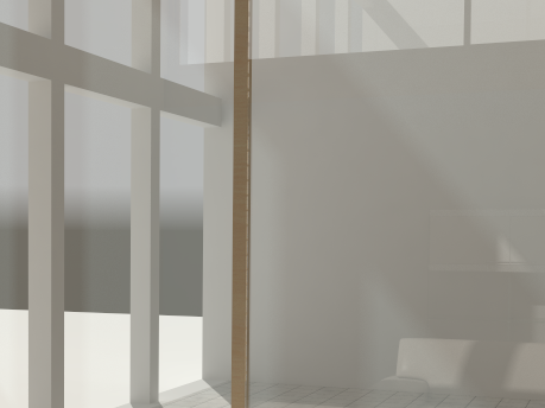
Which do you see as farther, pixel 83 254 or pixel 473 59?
pixel 83 254

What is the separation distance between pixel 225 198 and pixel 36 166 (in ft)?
2.52

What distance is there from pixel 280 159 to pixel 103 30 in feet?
2.76

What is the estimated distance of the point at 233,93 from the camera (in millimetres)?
3689

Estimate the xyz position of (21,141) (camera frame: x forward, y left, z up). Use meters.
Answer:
(3.94, 0.95, 0.24)

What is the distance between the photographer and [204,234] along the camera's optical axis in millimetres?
3704

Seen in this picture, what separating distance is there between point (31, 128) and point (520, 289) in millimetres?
1858

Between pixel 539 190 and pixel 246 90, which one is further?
pixel 246 90

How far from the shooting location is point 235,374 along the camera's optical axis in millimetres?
3624

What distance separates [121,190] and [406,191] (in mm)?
1035

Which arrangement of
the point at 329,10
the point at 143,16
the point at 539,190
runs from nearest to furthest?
the point at 539,190 < the point at 329,10 < the point at 143,16

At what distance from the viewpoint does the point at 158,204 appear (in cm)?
376

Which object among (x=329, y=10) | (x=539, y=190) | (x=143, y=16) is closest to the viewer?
(x=539, y=190)

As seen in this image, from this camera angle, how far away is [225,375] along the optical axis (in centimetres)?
366

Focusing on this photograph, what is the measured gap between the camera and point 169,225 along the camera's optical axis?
3747mm

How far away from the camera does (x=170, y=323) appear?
373 cm

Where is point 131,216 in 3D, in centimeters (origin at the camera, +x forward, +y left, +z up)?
(379, 51, -4)

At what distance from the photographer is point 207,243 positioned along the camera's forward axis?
3.70 meters

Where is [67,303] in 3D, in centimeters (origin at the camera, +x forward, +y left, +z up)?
(386, 77, -37)

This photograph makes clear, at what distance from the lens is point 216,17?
3716 millimetres

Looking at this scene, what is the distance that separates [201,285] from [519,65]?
127cm

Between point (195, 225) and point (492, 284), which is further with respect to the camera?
point (195, 225)

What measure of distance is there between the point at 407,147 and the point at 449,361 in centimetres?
70
